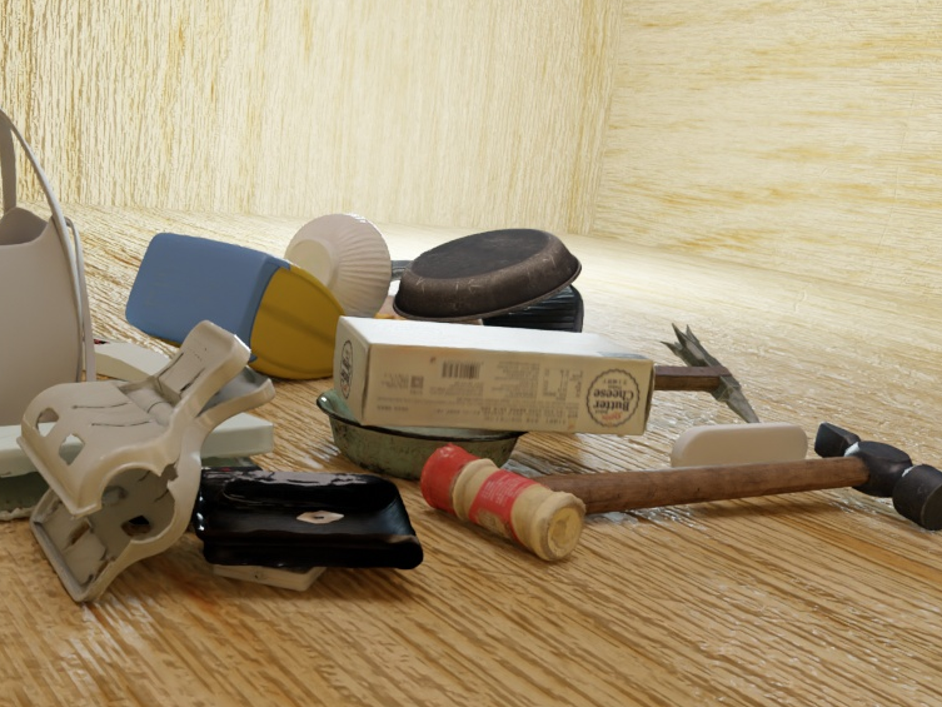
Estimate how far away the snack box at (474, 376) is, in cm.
81.4
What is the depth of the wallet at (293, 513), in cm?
60.1
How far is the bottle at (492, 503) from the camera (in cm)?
68.9
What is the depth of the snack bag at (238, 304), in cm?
109.5
